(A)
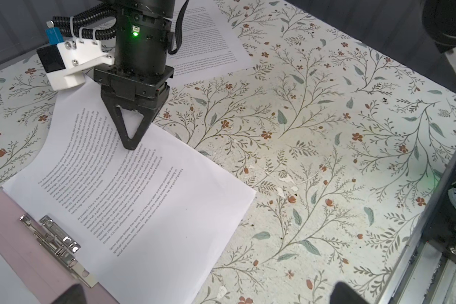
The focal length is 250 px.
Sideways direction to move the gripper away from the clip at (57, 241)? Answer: right
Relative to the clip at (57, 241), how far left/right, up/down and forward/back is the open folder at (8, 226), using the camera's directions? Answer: left by 71 mm, up by 16 mm, forward by 7 mm
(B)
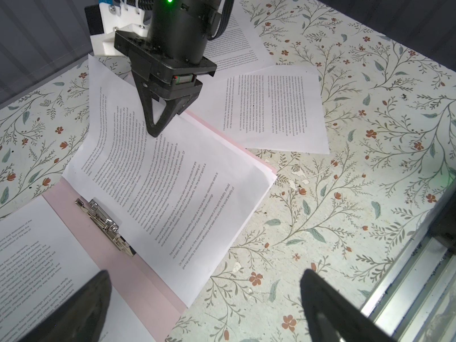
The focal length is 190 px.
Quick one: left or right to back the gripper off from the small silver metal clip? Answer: right
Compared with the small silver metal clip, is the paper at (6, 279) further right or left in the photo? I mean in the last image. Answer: left
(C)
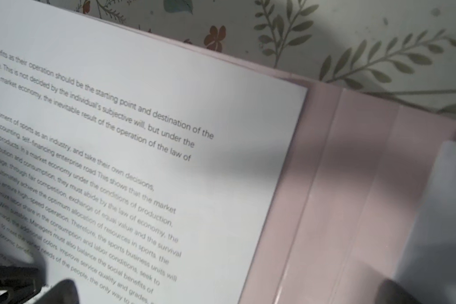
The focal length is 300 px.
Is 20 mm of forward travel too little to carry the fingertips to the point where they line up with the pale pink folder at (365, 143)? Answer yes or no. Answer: yes
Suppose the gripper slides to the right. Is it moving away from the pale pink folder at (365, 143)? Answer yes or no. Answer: no
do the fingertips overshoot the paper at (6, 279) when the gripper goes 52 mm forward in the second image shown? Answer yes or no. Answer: no
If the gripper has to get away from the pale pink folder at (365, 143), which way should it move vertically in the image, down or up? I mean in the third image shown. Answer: down
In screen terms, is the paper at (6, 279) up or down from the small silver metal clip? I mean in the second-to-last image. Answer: down
